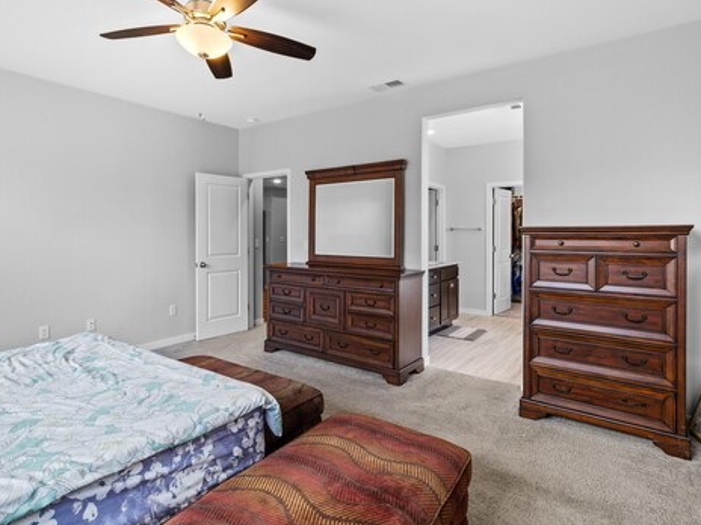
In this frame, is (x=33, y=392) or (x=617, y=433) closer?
(x=33, y=392)

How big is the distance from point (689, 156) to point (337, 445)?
2.96 metres

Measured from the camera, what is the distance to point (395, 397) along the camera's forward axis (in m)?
3.39

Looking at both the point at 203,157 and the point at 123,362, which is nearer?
the point at 123,362

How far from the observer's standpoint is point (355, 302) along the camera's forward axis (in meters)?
3.93

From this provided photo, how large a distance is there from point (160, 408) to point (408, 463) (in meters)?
1.03

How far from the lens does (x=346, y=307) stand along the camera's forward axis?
397 cm

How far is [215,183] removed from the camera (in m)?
4.93

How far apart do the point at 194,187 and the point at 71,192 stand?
134cm

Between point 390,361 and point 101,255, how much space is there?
3.04 meters

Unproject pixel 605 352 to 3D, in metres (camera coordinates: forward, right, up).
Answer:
(2.80, 1.60, -0.56)

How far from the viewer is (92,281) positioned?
4.01 m

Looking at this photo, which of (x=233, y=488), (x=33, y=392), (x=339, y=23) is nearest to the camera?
(x=233, y=488)

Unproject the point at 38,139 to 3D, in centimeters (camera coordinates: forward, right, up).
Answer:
(354, -284, 112)

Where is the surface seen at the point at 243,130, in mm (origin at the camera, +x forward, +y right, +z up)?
(5382, -1433, 1768)

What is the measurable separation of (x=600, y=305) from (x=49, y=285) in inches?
177

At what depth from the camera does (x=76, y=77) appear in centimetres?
353

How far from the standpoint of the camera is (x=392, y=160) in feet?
13.5

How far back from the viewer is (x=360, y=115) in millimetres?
4401

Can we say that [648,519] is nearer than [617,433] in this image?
Yes

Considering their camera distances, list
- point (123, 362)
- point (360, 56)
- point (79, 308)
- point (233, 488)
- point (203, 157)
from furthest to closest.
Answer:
point (203, 157) > point (79, 308) > point (360, 56) > point (123, 362) > point (233, 488)

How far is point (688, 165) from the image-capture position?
2905 mm

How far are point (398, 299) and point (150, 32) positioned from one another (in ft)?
8.73
